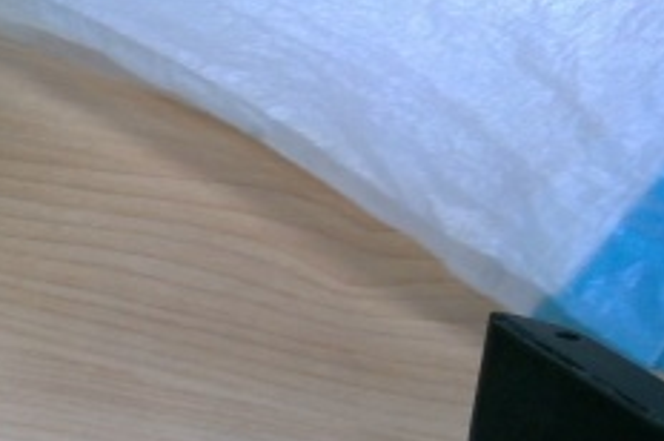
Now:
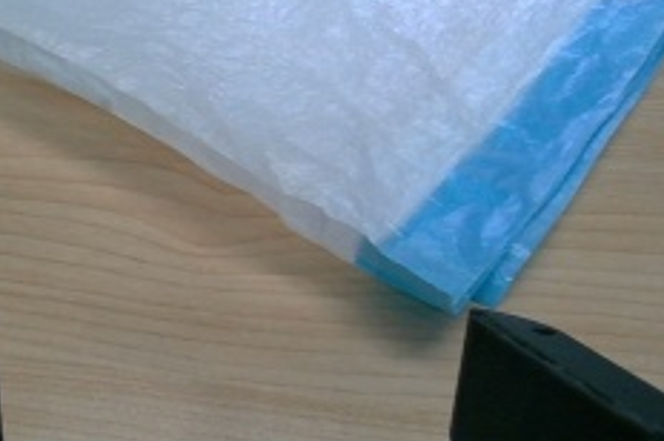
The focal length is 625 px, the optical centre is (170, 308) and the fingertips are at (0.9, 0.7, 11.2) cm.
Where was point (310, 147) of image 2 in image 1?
[472, 191]
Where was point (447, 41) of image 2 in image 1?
[599, 81]
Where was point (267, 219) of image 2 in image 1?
[423, 261]
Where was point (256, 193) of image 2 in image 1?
[419, 237]
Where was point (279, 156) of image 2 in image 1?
[442, 199]
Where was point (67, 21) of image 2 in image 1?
[209, 41]
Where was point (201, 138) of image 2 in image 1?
[362, 176]
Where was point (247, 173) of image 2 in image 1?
[412, 216]
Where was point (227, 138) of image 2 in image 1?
[388, 177]
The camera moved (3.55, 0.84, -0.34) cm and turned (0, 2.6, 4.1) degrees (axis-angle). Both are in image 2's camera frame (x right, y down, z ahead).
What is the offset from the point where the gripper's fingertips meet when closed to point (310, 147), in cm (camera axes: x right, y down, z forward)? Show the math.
Same point in image 1: (472, 191)
Lens distortion: small
With the camera's turn undone = (472, 191) rotated by (0, -2.6, -4.1) degrees = (429, 173)
Parallax in x = 429 - 310 = 119 px
Pixels from centre = 429 - 170 = 259 px
Depth = (focal length × move right - pixels from centre × move ahead) / parallax = (625 × 3.55 - 259 × (-0.34)) / 119 = (2218.75 - (-88.06)) / 119 = 2306.81 / 119 = 19.4 cm
Right of the camera = (x - centre x) × depth / focal length = (310 - 170) × 19.4 / 625 = 4.3 cm
Down from the camera = (y - centre y) × depth / focal length = (147 - 308) × 19.4 / 625 = -5.0 cm
Offset = (right, down, depth) - fingertips = (4.3, -5.0, 19.4) - (0.9, 0.7, 11.2) = (3.4, -5.7, 8.2) cm
Is that point where the fingertips would close? no
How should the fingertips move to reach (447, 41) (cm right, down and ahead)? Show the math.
Same point in image 1: (599, 81)
Lens distortion: small
With the camera's turn undone = (599, 81) rotated by (0, -2.6, -4.1) degrees = (542, 59)
Parallax in x = 542 - 447 = 95 px
Pixels from centre = 542 - 170 = 372 px
Depth = (focal length × move right - pixels from centre × move ahead) / parallax = (625 × 3.55 - 372 × (-0.34)) / 95 = (2218.75 - (-126.48)) / 95 = 2345.23 / 95 = 24.7 cm
Right of the camera ≈ 11.1 cm
Down from the camera ≈ -10.6 cm
Offset = (right, down, depth) - fingertips = (11.1, -10.6, 24.7) - (0.9, 0.7, 11.2) = (10.2, -11.3, 13.5) cm
Is that point where the fingertips would close? no
